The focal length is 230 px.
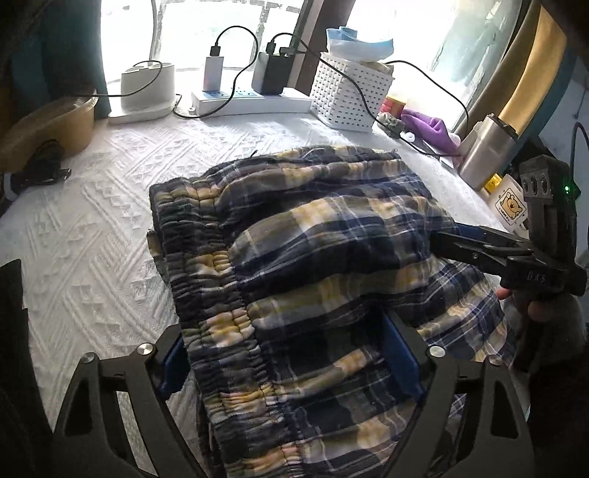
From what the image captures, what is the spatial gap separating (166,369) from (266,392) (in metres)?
0.036

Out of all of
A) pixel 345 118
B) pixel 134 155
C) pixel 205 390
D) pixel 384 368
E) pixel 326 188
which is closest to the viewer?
pixel 205 390

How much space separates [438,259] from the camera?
5.50 inches

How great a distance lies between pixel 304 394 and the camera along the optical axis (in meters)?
0.069

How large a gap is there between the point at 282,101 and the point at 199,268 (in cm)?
31.8

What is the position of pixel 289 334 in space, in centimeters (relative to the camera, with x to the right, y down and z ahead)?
(-0.1, 3.3, 7.7)

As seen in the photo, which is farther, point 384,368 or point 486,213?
point 486,213

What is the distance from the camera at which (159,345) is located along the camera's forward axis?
7.0 centimetres

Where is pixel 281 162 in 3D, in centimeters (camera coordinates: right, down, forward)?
(-0.6, -3.9, 10.6)

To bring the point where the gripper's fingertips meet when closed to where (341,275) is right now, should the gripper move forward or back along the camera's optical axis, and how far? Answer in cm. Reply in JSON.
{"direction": "back", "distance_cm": 4.2}

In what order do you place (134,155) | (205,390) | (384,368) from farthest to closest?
1. (134,155)
2. (384,368)
3. (205,390)

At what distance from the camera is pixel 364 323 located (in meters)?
0.091

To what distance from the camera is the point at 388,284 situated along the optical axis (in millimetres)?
96

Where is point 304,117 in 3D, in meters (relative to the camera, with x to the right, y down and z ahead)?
(0.019, -0.201, 0.322)

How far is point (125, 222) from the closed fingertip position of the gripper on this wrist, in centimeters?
13.3

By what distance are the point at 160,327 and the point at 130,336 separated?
2.0 cm

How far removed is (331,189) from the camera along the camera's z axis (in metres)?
0.111

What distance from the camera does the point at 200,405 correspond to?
0.083 metres

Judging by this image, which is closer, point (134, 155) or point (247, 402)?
point (247, 402)

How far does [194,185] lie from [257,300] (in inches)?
2.26

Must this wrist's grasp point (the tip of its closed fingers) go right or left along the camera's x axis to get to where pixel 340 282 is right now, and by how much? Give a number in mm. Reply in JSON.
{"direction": "right", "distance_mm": 19}

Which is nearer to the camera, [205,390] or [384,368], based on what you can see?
[205,390]

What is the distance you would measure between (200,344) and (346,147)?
13.9 centimetres

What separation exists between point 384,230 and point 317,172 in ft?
0.143

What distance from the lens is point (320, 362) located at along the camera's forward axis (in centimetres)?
7.8

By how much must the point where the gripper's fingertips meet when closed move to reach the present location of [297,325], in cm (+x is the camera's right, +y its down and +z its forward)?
(0.2, -0.5, -5.3)

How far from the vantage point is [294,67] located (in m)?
0.339
